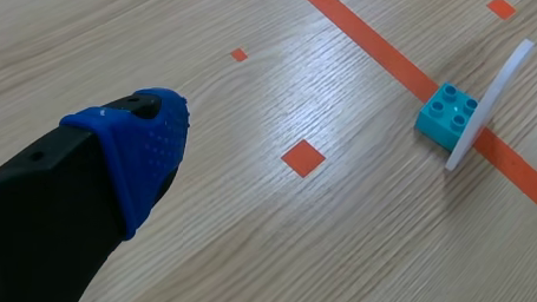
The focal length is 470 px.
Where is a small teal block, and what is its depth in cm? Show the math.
Location: (443, 117)
Edges: (431, 138), (461, 91)
Size in pixels = √((461 - 431)² + (138 - 91)²) = 56 px
Actual size ≈ 3.6 cm
Depth = focal length × actual size / size in pixels = 470 × 3.6 / 56 = 30.2 cm
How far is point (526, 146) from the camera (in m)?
0.311
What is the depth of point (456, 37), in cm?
36.0
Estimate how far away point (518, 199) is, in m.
0.288
